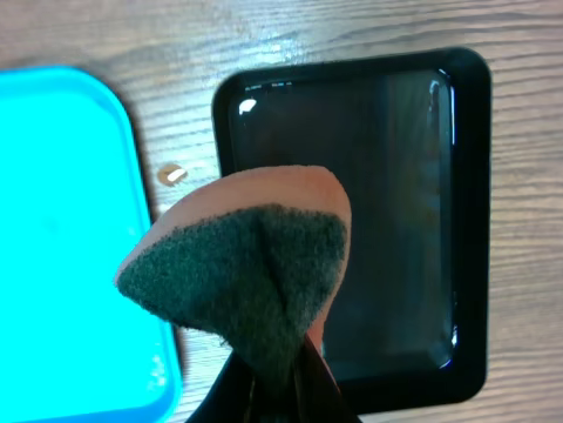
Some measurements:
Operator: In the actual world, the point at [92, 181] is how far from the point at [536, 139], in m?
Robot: Estimated: 0.353 metres.
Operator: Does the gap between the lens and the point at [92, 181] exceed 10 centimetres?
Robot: yes
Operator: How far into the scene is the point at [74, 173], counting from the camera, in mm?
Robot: It's about 289 millimetres away.
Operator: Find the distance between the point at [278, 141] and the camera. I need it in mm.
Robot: It's 294 millimetres away.
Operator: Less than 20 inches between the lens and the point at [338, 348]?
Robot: yes
